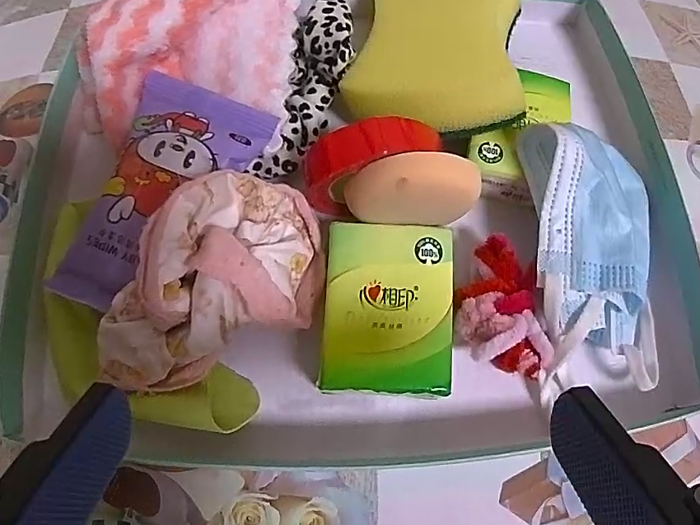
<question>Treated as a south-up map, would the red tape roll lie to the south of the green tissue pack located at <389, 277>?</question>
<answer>yes</answer>
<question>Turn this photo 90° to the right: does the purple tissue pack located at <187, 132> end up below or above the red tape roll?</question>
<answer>above</answer>
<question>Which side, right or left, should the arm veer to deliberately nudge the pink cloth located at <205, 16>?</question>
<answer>left</answer>
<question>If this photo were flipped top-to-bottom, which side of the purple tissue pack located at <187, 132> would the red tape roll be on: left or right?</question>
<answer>right</answer>
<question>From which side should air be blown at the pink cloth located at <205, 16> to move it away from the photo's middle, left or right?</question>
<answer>right</answer>
